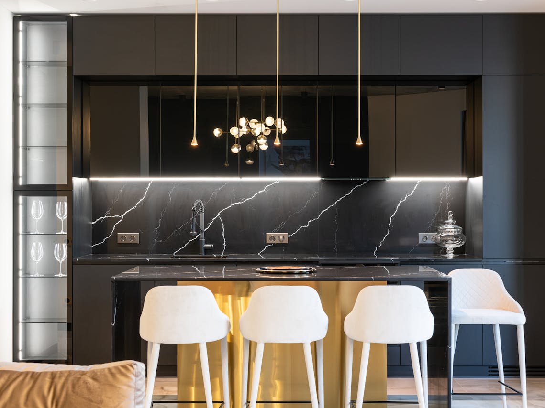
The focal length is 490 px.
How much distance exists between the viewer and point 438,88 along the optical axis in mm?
4093

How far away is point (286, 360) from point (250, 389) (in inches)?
11.4

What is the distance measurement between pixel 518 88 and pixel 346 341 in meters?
2.53

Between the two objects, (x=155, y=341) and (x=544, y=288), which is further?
(x=544, y=288)

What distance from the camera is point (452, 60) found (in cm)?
392

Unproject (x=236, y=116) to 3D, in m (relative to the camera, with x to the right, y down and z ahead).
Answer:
(-0.31, -0.73, 4.14)

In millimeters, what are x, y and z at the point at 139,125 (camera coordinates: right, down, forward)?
(-1116, -658, 4134)

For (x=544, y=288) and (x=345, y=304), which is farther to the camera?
(x=544, y=288)

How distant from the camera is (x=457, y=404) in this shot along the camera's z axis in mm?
3285

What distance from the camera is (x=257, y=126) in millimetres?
3720

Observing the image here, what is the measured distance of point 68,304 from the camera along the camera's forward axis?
388cm

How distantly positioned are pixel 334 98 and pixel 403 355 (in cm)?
216

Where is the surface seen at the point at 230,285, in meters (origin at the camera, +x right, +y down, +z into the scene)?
(-0.25, 0.49, 2.96)

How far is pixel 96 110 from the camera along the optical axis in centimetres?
415

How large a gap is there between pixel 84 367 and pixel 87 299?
2534 mm

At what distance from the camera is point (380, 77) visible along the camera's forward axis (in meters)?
3.99

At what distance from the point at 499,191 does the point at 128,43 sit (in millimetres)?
3210

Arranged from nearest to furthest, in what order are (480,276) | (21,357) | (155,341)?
(155,341)
(480,276)
(21,357)

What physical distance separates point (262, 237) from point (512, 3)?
9.04 feet

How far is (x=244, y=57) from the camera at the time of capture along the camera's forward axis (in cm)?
398

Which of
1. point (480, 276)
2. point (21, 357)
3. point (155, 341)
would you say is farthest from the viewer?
point (21, 357)

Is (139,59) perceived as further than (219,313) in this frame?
Yes

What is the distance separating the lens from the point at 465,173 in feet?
13.5
